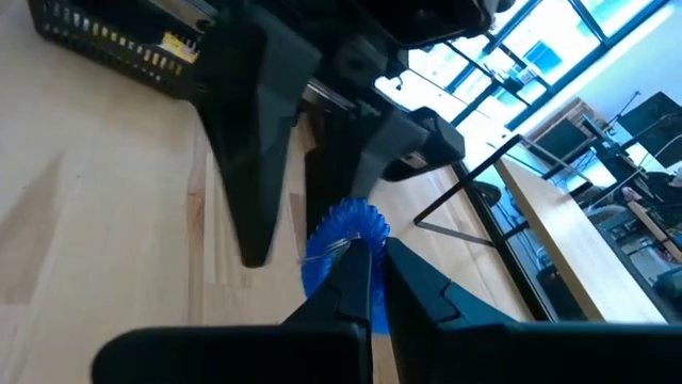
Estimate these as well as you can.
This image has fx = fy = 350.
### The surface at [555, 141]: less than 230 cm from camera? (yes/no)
No

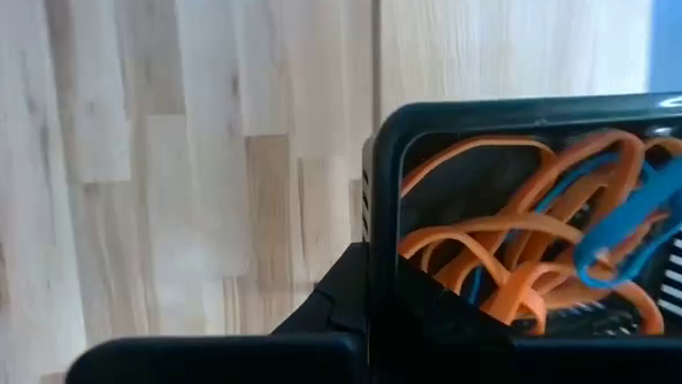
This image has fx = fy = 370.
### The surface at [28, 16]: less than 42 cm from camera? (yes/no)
Yes

